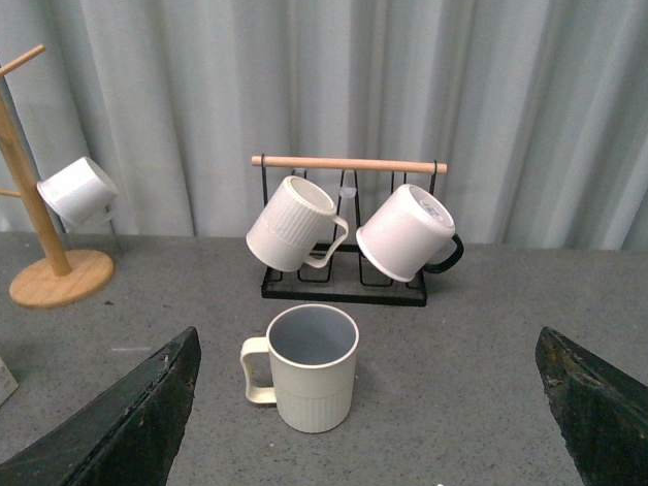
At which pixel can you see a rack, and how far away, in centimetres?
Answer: [347, 163], 53.2cm
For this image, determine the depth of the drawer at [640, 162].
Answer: The camera can't see the drawer from here.
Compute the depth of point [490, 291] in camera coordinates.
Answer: 58.8cm.
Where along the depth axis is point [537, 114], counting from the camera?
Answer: 62.4cm.
